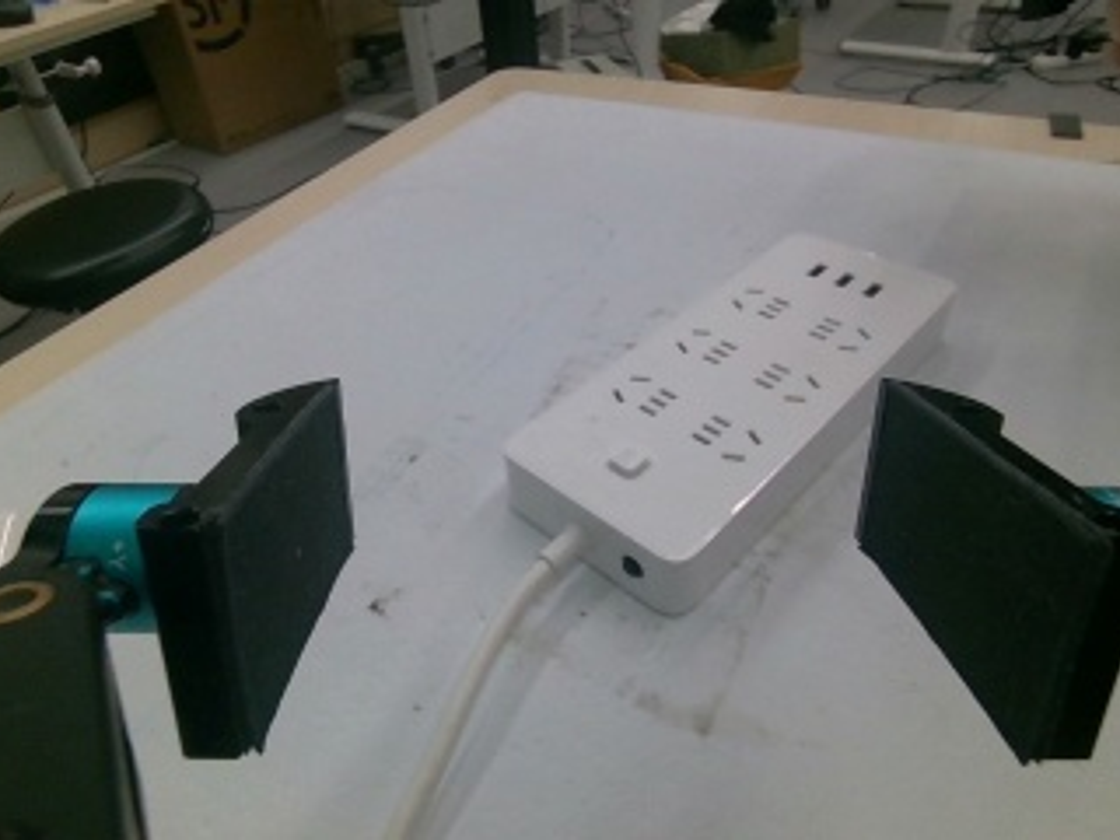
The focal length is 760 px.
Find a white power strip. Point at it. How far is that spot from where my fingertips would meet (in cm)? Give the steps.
Where the fingertips would meet: at (604, 470), depth ≈ 11.4 cm
White power strip: at (670, 460), depth ≈ 27.6 cm
Ahead = object depth − fingertip depth = 27.6 − 11.4 = 16.2 cm
Right of the fingertips ≈ 3.8 cm
Down from the fingertips ≈ 0.7 cm
Straight-line distance = √(ahead² + right² + down²) = √(16.2² + 3.8² + 0.7²) = 16.7 cm
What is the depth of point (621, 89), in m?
0.67
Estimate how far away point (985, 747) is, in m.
0.22
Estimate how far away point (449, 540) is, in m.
0.29
